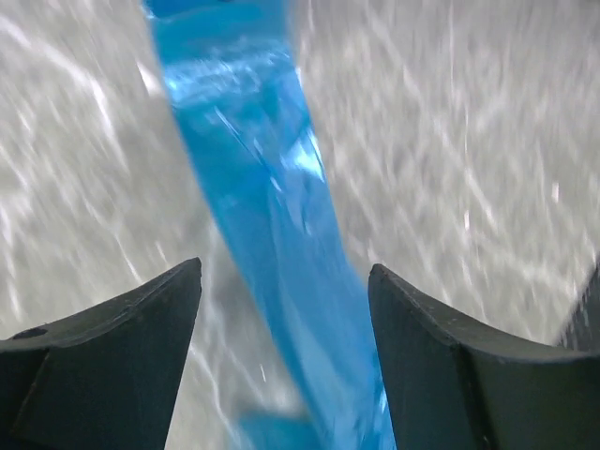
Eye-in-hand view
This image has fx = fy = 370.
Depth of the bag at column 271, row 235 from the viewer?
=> 292 millimetres, roughly.
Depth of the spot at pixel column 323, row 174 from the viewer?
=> 311 millimetres, roughly.
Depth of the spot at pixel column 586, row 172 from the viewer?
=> 368 millimetres, roughly.
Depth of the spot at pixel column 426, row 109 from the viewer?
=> 341 millimetres, roughly.
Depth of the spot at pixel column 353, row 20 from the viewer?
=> 342 millimetres, roughly.
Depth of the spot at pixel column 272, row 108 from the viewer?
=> 311 millimetres, roughly.
